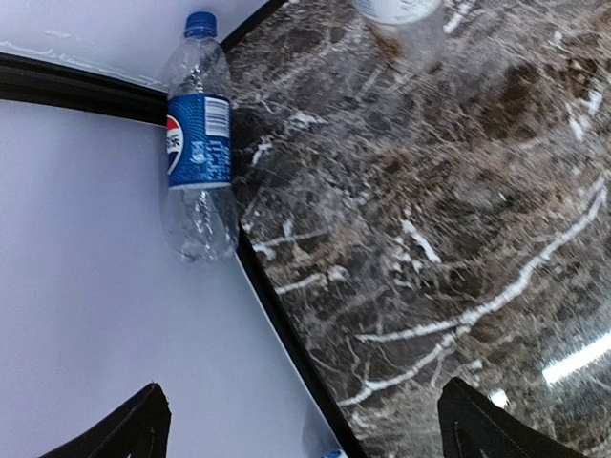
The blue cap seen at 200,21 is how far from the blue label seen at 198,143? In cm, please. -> 12.8 cm.
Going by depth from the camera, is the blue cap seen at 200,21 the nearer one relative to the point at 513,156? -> No.
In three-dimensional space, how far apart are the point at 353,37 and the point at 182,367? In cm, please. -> 29.5 cm.
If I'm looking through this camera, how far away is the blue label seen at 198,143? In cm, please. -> 25.0 cm.
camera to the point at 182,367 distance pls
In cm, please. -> 22.4 cm.
